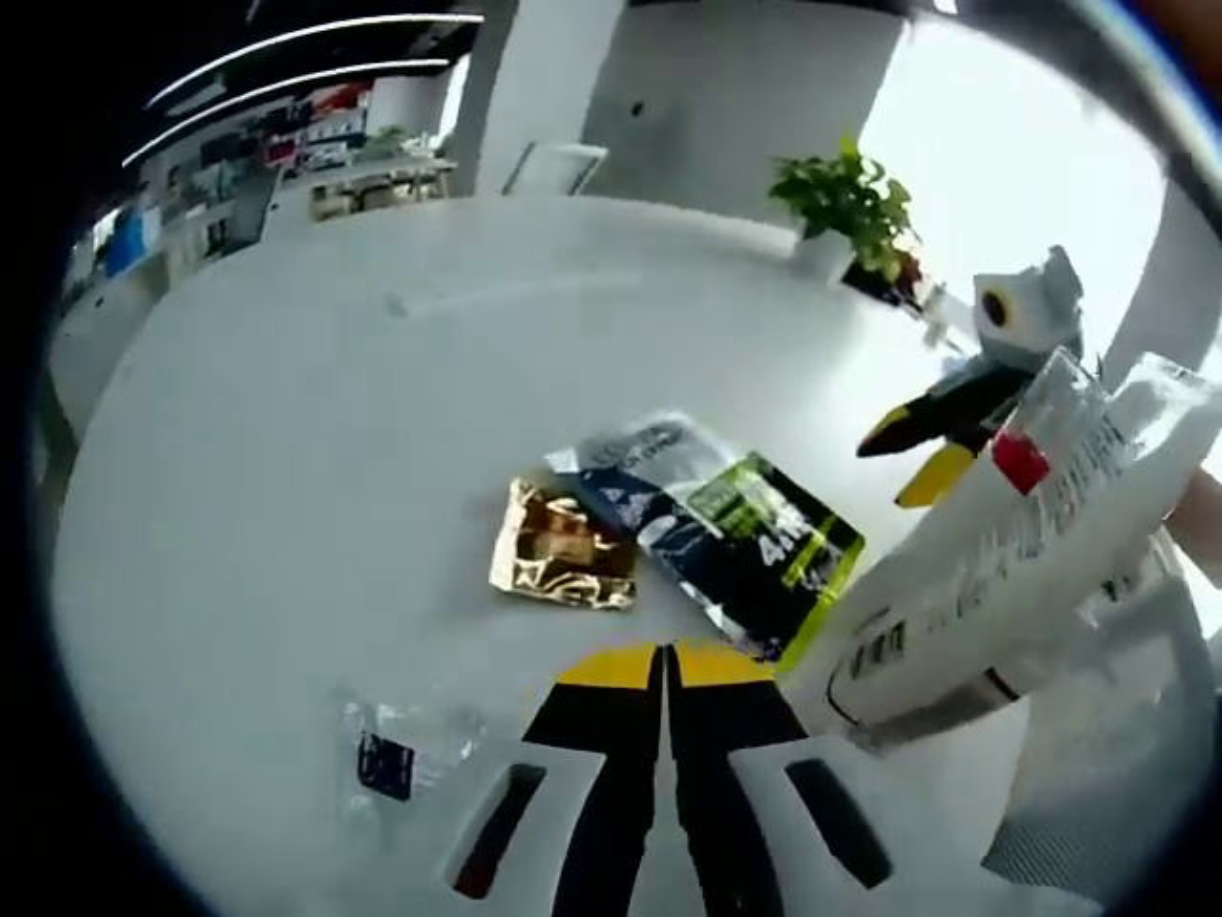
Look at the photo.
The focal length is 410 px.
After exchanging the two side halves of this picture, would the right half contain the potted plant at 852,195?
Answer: no
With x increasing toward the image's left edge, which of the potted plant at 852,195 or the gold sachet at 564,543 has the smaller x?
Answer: the potted plant
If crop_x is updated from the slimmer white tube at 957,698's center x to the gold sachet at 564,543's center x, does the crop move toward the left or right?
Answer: left
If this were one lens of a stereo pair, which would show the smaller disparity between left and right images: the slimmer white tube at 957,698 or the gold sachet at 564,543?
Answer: the gold sachet
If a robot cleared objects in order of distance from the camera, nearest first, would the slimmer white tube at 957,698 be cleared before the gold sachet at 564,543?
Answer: yes
